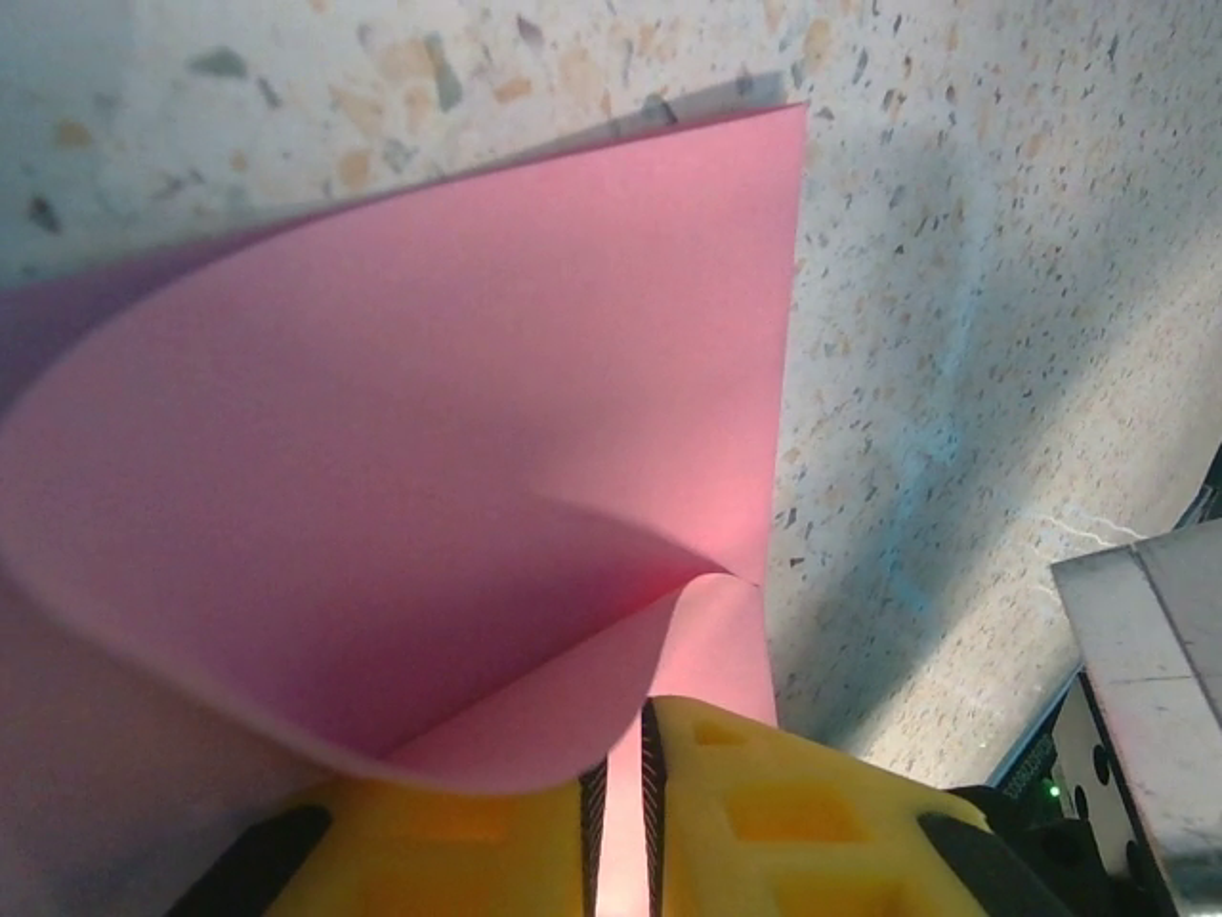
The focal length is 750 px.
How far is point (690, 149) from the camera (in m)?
0.068
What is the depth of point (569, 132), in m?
0.060
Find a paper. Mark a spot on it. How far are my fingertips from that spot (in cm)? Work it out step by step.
Where the fingertips would meet: pixel (621, 730), depth ≈ 9.3 cm
Paper: pixel (422, 447), depth ≈ 6.2 cm
Ahead = object depth − fingertip depth = 6.2 − 9.3 = -3.1 cm
Right of the fingertips ≈ -1.7 cm
Down from the fingertips ≈ -3.5 cm
Distance = √(ahead² + right² + down²) = √((-3.1)² + (-1.7)² + (-3.5)²) = 5.0 cm
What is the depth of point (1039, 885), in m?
0.053
